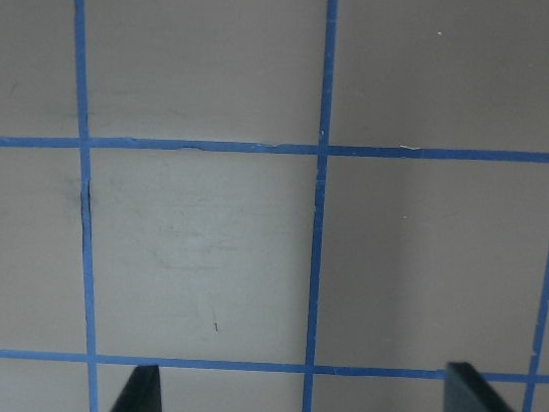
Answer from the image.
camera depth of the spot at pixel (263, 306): 49.9 centimetres.
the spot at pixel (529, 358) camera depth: 50.6 centimetres.
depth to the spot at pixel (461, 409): 13.4 centimetres.
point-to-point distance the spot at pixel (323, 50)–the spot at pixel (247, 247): 21.1 centimetres.
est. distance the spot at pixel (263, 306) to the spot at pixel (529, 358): 29.1 centimetres.
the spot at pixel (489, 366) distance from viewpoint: 50.8 centimetres.
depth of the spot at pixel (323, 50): 44.9 centimetres.
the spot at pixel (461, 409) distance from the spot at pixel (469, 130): 37.9 centimetres.
